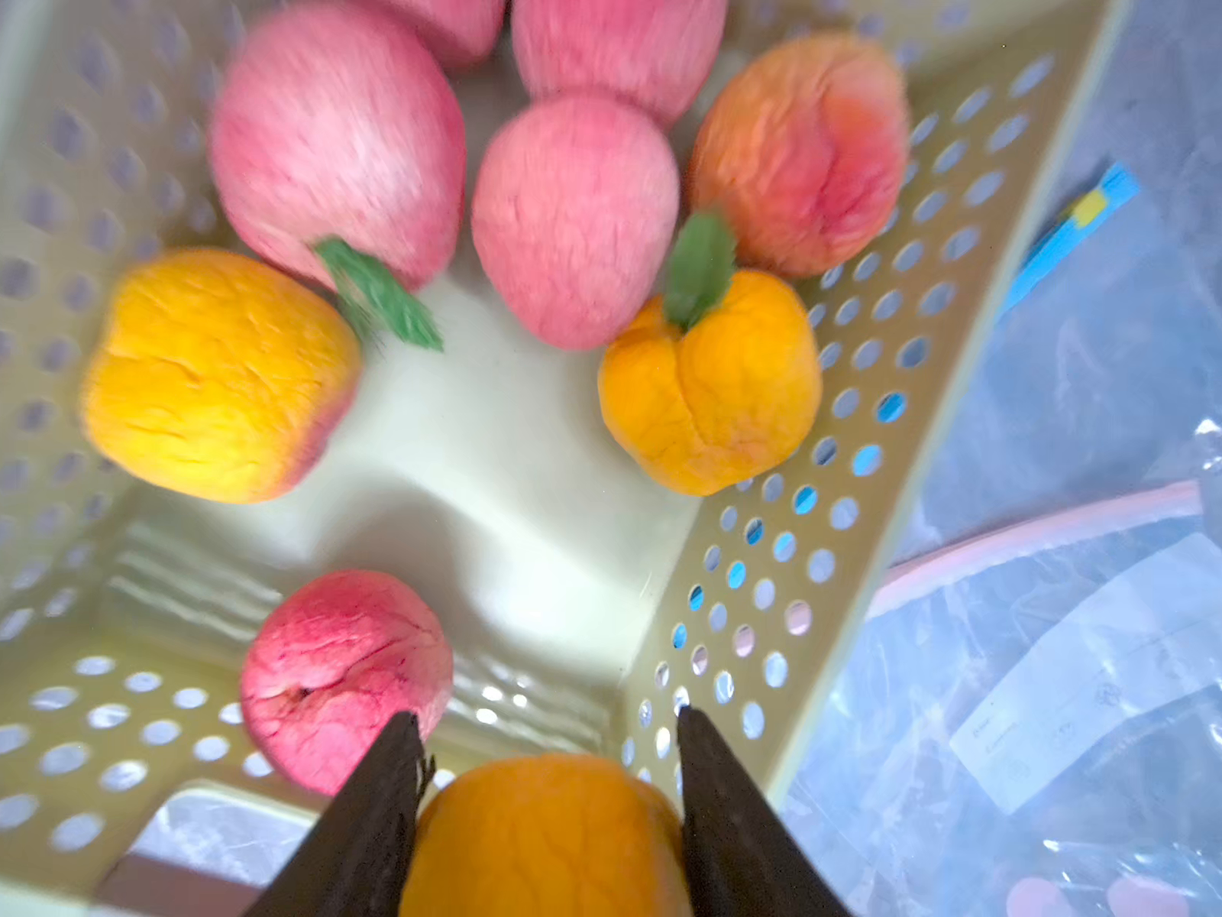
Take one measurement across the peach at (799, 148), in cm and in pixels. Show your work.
Actual span: about 5.7 cm
Edges: (706, 119), (901, 181)
Apparent span = sqrt((901 - 706)^2 + (181 - 119)^2) = 205 px
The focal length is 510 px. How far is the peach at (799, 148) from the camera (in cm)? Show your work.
Depth = focal length * actual span / apparent span = 510 * 5.7 / 205 = 14.2 cm
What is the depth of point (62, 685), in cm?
15.0
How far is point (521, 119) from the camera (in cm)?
13.6
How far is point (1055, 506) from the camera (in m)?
0.234
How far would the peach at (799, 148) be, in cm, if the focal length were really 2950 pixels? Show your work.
Depth = focal length * actual span / apparent span = 2950 * 5.7 / 205 = 82.0 cm
